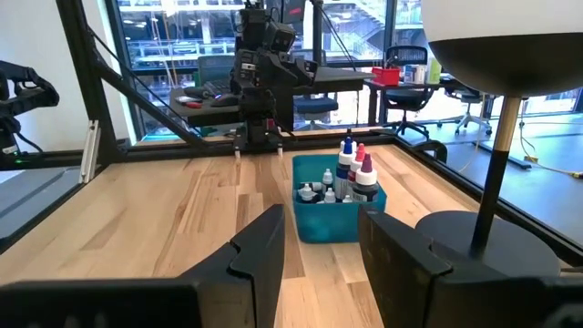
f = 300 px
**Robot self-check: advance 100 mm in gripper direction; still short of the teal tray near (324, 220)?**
yes

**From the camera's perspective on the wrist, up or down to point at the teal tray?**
down

